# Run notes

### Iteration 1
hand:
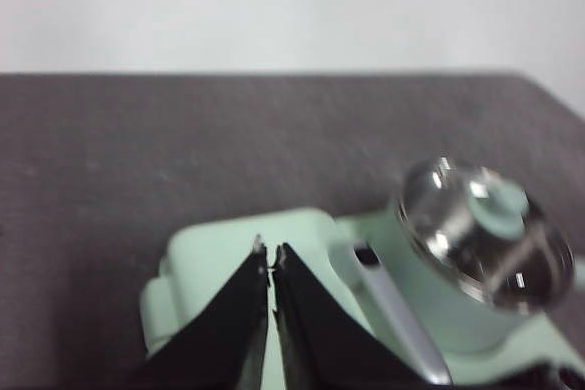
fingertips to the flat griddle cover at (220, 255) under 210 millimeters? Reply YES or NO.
NO


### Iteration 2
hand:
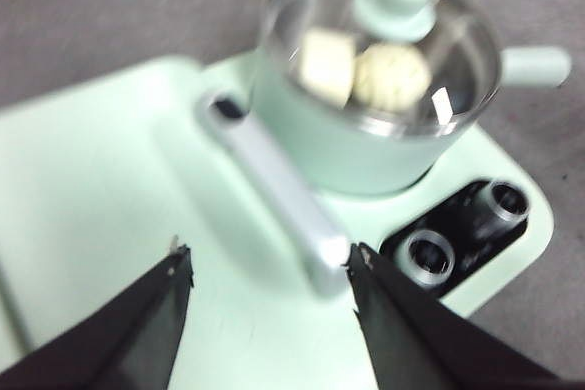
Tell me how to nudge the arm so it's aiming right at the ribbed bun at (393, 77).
81 millimeters right, 9 millimeters up

